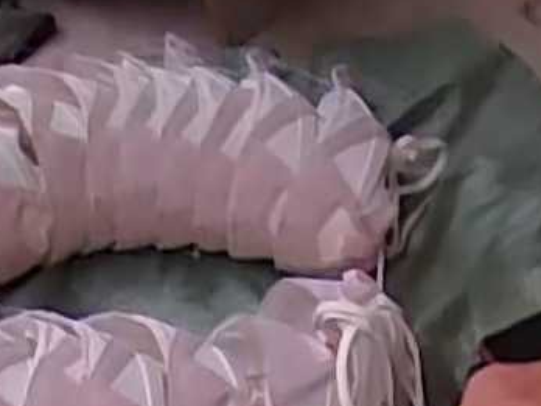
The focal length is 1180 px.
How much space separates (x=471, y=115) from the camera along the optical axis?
1.128m

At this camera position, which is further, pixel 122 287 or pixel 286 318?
pixel 122 287

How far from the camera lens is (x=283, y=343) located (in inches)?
32.58

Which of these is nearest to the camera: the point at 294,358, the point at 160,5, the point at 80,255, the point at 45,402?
the point at 45,402

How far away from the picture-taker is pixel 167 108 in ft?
3.179

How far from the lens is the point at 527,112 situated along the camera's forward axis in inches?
44.66

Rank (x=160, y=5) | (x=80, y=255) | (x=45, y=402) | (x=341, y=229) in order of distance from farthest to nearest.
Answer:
1. (x=160, y=5)
2. (x=80, y=255)
3. (x=341, y=229)
4. (x=45, y=402)

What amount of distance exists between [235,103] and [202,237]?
0.117 m

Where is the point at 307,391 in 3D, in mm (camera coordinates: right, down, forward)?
(24, 126, 781)

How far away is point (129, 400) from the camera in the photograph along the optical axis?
29.42 inches

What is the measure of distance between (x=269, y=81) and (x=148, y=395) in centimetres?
35.1

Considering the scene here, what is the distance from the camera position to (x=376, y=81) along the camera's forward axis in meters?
1.197

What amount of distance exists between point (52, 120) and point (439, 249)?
335 millimetres

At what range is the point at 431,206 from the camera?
0.997 m

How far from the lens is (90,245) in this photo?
101.8 cm

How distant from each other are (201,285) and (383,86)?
32.9 cm

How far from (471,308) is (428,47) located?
333 mm

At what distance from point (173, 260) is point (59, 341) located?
23.9 centimetres

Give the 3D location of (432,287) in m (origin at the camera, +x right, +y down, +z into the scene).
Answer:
(0.132, 0.068, 0.954)

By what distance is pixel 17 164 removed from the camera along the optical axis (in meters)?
0.955

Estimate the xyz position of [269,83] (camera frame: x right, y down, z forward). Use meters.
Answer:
(0.000, -0.101, 1.012)

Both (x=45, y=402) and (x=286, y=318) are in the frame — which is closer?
(x=45, y=402)

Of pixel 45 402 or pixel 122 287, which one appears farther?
pixel 122 287
